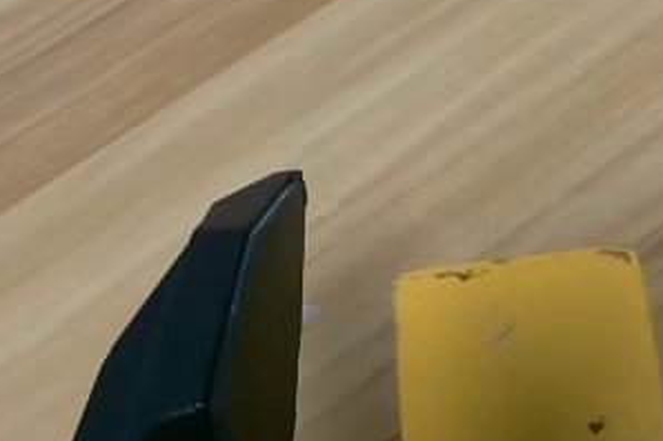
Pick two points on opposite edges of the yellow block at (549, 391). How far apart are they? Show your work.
Real size ≈ 3.9 cm
Endpoints: (402, 411), (662, 376)
Size in pixels = √((662 - 402)² + (411 - 376)²) = 262 px
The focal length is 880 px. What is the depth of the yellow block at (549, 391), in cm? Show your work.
Distance = focal length × real size / size in pixels = 880 × 3.9 / 262 = 13.1 cm
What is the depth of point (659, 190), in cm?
18.6
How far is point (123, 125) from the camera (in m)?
0.214
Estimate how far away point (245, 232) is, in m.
0.102
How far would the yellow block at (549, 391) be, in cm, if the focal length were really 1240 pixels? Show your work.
Distance = focal length × real size / size in pixels = 1240 × 3.9 / 262 = 18.5 cm
